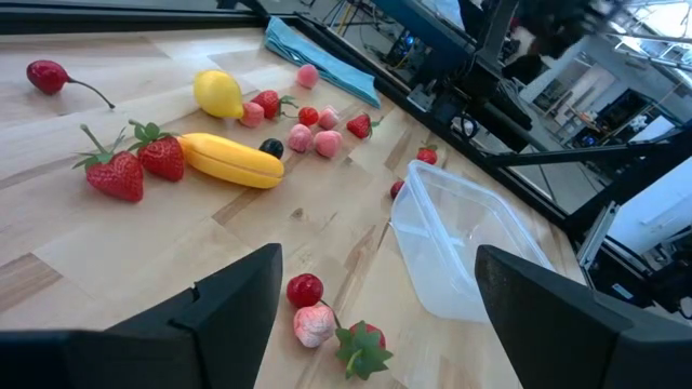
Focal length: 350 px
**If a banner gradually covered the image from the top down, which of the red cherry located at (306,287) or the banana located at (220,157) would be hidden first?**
the banana

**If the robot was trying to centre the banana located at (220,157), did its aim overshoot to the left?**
no

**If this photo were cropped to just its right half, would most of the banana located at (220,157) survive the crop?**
no

